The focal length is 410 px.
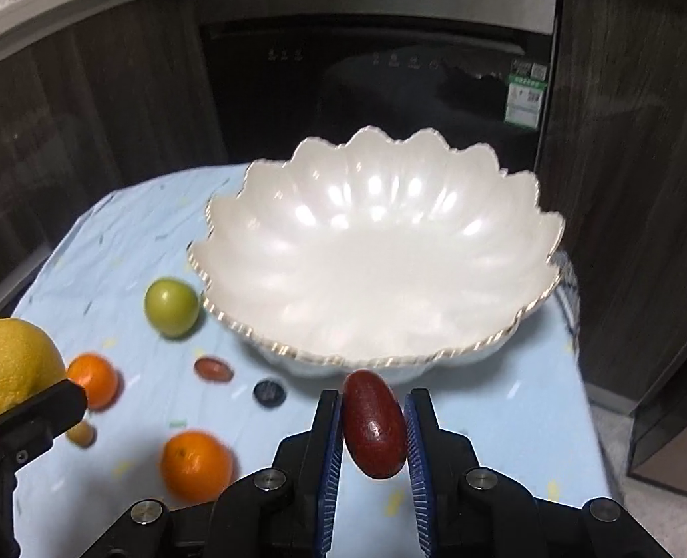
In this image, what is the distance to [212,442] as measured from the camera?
0.748 ft

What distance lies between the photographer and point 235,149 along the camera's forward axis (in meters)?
0.787

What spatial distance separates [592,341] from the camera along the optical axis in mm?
595

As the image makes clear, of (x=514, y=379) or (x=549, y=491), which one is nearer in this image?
(x=549, y=491)

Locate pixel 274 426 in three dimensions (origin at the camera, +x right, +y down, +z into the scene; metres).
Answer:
(-0.048, 0.099, 0.263)

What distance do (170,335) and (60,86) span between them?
0.497 m

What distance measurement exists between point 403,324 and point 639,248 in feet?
1.271

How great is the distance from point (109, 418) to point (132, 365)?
0.169 ft

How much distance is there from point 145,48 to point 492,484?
791 millimetres

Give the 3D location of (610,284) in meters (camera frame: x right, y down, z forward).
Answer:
(0.390, 0.005, 0.510)

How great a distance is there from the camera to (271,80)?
621 millimetres

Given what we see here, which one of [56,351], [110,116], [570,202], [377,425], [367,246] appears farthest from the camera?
[110,116]

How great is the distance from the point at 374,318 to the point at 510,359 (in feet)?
0.352

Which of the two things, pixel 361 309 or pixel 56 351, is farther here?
pixel 361 309

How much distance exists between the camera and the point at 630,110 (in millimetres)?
351

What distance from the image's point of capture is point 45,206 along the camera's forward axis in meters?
0.541

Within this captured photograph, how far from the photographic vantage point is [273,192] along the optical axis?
386 mm

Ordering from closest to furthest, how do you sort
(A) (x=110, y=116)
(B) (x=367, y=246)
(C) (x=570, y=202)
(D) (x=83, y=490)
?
1. (D) (x=83, y=490)
2. (B) (x=367, y=246)
3. (C) (x=570, y=202)
4. (A) (x=110, y=116)

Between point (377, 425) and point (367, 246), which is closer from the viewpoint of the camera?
point (377, 425)

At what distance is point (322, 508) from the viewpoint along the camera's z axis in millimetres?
69

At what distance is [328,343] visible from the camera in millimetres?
298

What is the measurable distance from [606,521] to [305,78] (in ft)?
2.122

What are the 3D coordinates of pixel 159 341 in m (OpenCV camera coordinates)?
(-0.159, 0.053, 0.326)
